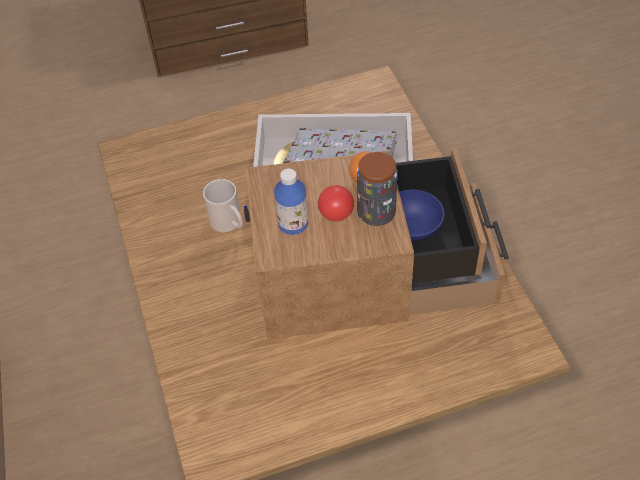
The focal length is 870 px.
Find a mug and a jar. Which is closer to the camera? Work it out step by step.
Mug: pixel (222, 212), depth ~ 199.1 cm
Jar: pixel (376, 188), depth ~ 163.1 cm
Comparison: 163.1 < 199.1
Closer to the camera: jar
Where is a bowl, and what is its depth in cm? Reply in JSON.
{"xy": [421, 213], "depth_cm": 188.3}
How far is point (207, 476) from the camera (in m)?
1.677
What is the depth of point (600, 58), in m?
3.509
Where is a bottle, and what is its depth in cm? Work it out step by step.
Position in the image: (291, 203)
Opposite edges: (275, 203), (306, 200)
Apparent size = sqrt((306 - 275)**2 + (203 - 200)**2) = 31 px
True size ~ 5.9 cm
Distance = focal length * true size / apparent size = 870 * 5.9 / 31 = 165.6 cm
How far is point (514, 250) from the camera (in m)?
2.933
